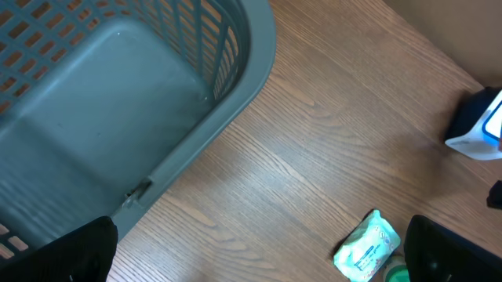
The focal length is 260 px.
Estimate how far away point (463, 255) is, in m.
0.066
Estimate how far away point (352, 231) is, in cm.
47.3
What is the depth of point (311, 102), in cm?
47.8
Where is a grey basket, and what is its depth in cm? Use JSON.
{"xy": [133, 74], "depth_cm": 43.6}
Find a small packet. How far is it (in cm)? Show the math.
Position in the image: (370, 244)
Opposite edges: (351, 233), (383, 262)
Size in the image = sqrt((383 - 351)**2 + (262 - 233)**2) = 43 px
True size ~ 7.4 cm
Depth = focal length * true size / size in the image = 260 * 7.4 / 43 = 44.7 cm
